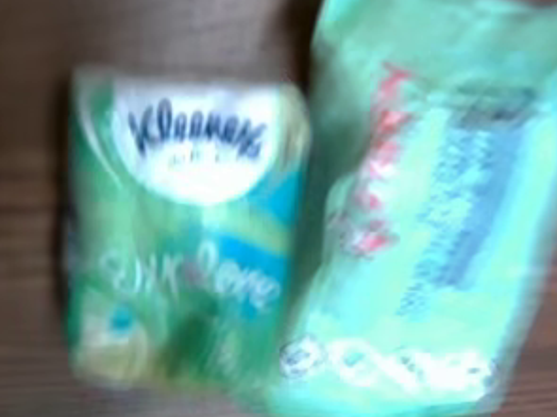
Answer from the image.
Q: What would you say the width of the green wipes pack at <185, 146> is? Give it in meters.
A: 0.049 m.
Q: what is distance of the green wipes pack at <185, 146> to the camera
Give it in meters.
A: 0.129 m.
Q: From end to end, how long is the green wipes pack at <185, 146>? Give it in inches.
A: 2.8 in.
